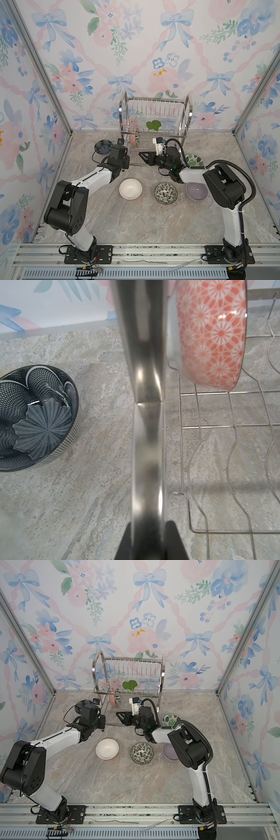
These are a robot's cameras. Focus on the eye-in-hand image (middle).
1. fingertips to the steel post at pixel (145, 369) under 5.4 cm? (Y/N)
N
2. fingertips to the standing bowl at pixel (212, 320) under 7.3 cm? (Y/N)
N
